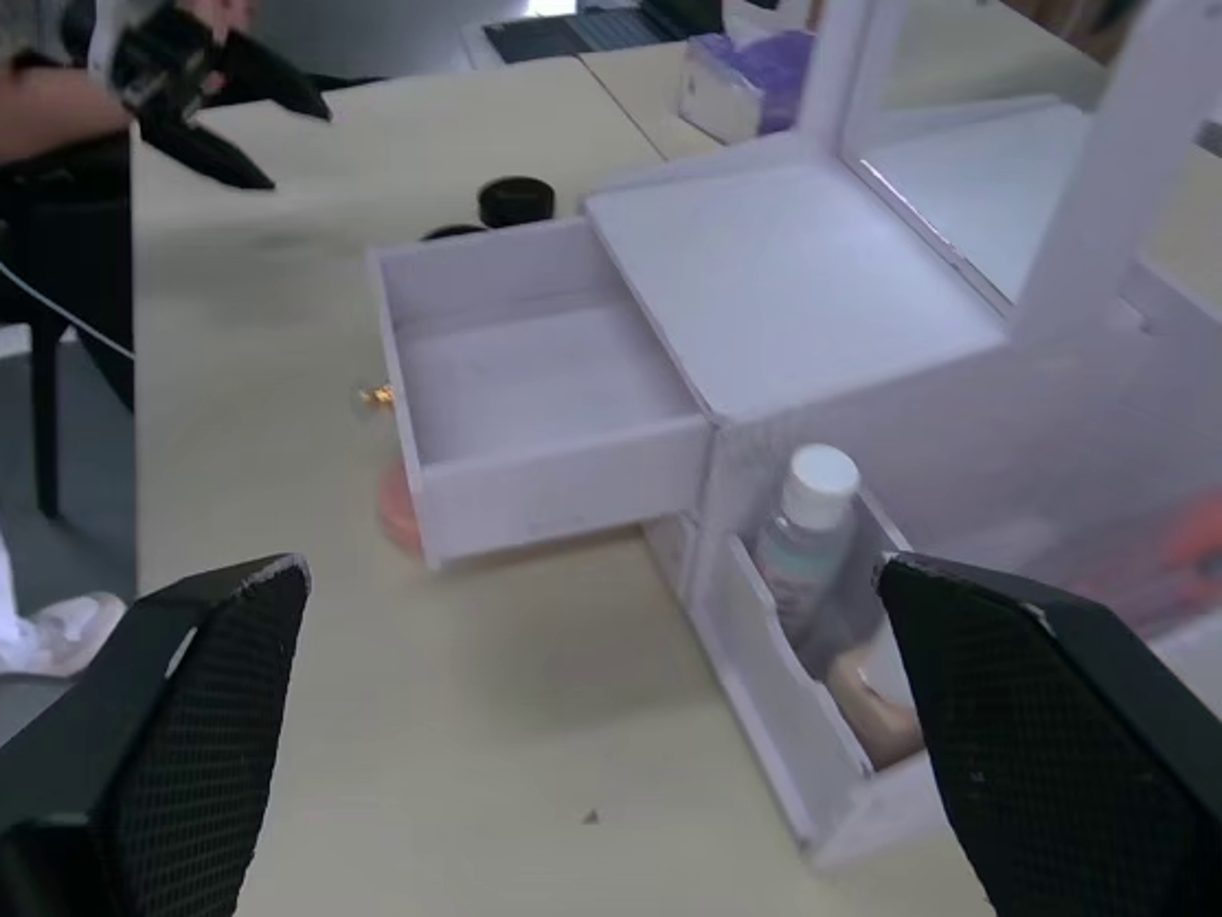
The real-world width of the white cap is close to 0.021 meters.
